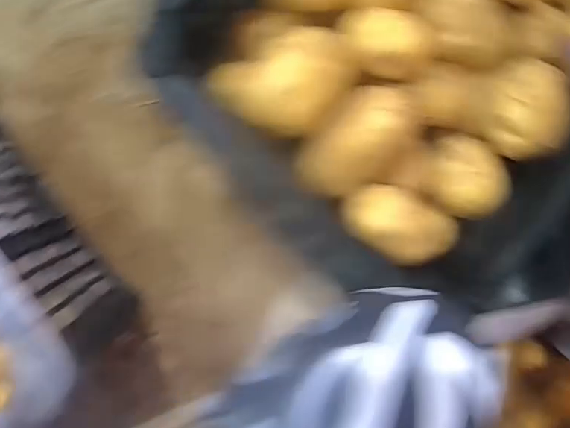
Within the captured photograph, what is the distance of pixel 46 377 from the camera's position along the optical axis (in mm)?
377

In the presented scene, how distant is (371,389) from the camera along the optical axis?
0.528 feet

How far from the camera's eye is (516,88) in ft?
1.126

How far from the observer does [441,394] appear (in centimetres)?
16.0

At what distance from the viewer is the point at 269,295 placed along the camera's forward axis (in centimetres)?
62.2

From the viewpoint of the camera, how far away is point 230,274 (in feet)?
2.042

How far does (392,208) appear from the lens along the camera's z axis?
1.135 ft
